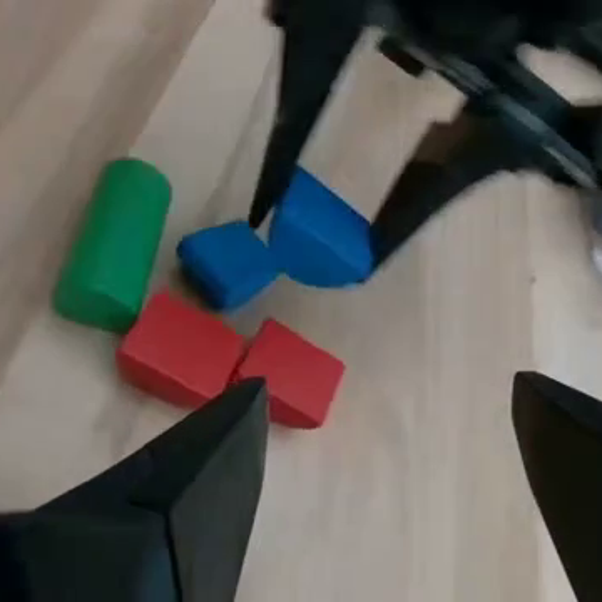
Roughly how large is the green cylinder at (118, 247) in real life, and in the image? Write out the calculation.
True size ≈ 6.6 cm
Opposite edges: (88, 323), (151, 166)
Size in the image = √((151 - 88)² + (323 - 166)²) = 169 px
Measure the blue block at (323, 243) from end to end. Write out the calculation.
True size ≈ 3.9 cm
Opposite edges: (277, 208), (367, 277)
Size in the image = √((367 - 277)² + (277 - 208)²) = 113 px
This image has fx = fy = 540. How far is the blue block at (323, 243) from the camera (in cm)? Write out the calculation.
Depth = focal length × true size / size in the image = 540 × 3.9 / 113 = 18.6 cm
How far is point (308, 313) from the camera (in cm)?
24.8
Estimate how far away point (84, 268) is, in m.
0.18
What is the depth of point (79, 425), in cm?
18.6
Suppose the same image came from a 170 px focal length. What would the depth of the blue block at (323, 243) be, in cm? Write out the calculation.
Depth = focal length × true size / size in the image = 170 × 3.9 / 113 = 5.9 cm
